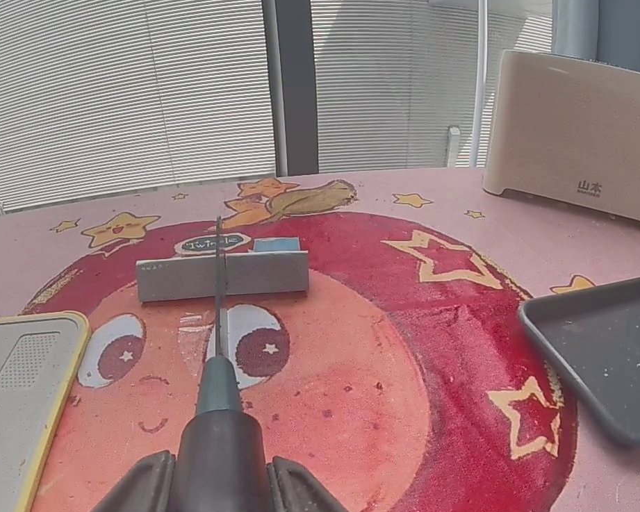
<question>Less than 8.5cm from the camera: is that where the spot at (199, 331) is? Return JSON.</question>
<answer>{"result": false}</answer>
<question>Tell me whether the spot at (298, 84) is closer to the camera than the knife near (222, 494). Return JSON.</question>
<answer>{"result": false}</answer>
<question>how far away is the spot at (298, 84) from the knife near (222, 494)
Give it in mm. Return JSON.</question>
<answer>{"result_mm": 685}</answer>
